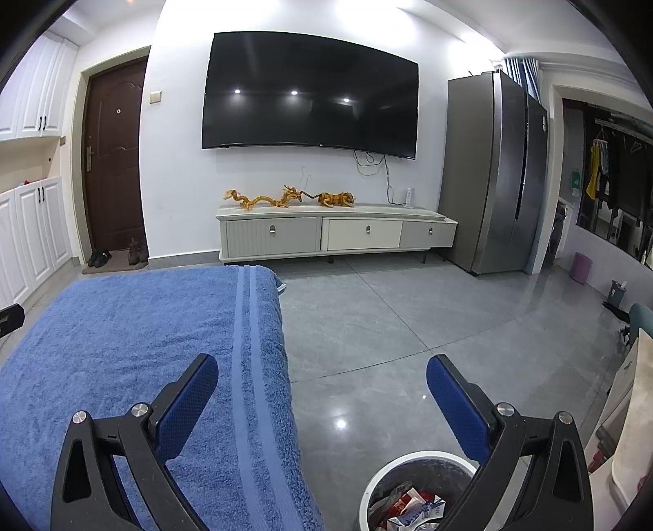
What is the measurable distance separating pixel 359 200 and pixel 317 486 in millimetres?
1815

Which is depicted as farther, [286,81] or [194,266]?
[194,266]

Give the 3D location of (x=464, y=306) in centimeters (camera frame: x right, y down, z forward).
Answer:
(88.9, 13.7, 139.1)

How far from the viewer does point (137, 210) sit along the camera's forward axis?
1.80 metres

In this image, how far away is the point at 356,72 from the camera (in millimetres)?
1288

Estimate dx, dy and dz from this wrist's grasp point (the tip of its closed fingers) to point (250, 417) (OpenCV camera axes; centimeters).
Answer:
(-7.7, 10.4, 10.3)

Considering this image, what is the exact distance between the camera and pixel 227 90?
3.726ft

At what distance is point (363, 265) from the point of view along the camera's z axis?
184.0 centimetres

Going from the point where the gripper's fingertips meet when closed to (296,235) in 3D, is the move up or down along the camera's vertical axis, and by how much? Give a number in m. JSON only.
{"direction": "up", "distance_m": 0.343}

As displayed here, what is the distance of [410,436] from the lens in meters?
0.66

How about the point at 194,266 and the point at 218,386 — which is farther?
the point at 194,266

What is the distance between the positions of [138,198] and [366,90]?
213.3 centimetres

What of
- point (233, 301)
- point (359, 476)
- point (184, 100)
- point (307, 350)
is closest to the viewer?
point (233, 301)

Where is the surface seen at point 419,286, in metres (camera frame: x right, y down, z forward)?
(0.646, 0.016, 1.586)

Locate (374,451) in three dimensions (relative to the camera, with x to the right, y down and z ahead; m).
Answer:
(0.154, 0.494, 0.615)

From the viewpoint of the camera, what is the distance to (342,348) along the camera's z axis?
1.03m

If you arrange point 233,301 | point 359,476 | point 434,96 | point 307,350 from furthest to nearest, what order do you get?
1. point 434,96
2. point 307,350
3. point 359,476
4. point 233,301

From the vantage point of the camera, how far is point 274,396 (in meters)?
0.26

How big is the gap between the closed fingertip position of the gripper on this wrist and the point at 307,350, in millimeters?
913

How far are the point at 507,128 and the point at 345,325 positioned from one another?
6.182 feet

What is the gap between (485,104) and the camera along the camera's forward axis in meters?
1.26

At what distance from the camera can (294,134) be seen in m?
1.42

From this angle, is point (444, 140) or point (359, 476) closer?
point (359, 476)

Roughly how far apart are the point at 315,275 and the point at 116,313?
1.32m

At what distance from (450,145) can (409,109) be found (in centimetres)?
53.0

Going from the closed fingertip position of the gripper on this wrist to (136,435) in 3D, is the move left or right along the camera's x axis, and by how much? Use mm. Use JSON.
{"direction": "left", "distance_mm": 57}

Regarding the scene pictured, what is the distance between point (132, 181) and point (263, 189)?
1384mm
